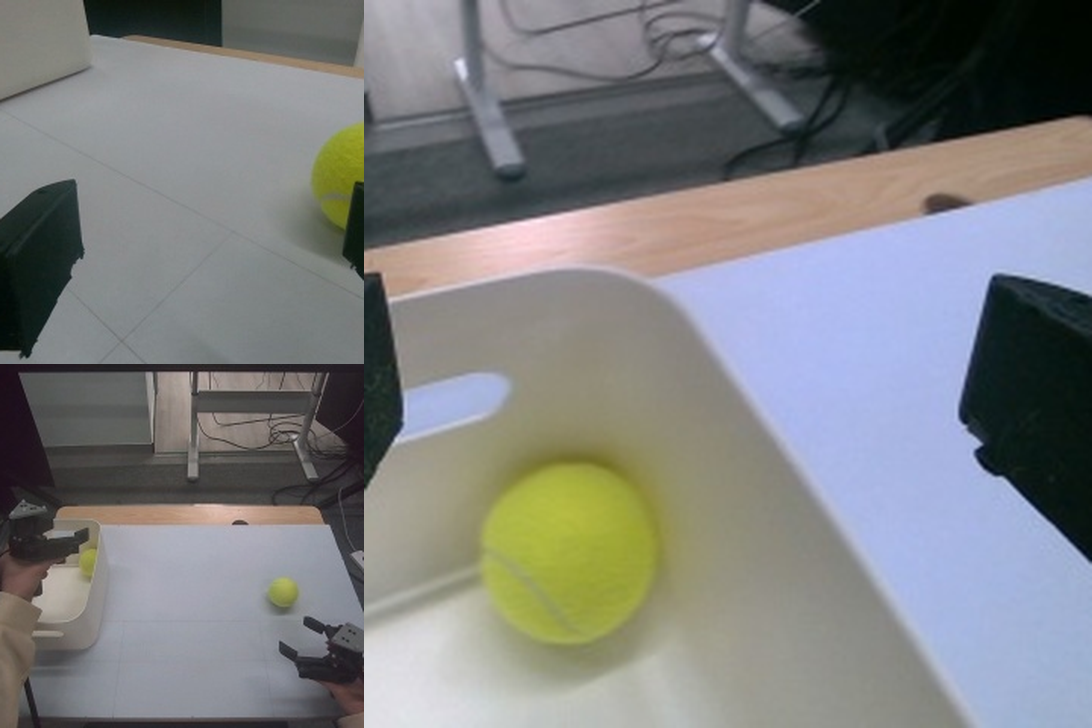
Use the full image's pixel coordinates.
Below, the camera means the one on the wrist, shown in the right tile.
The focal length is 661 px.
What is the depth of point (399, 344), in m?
0.192
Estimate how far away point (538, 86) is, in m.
1.846
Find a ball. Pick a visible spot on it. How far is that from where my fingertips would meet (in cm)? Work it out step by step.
Where the fingertips would meet: pixel (668, 336), depth ≈ 10.8 cm
Ball: pixel (568, 553), depth ≈ 23.4 cm
Forward = object depth − fingertip depth = 23.4 − 10.8 = 12.6 cm
Right of the fingertips ≈ -3.0 cm
Down from the fingertips ≈ 7.2 cm
Straight-line distance = √(forward² + right² + down²) = √(12.6² + (-3.0)² + 7.2²) = 14.8 cm
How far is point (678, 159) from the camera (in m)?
1.692
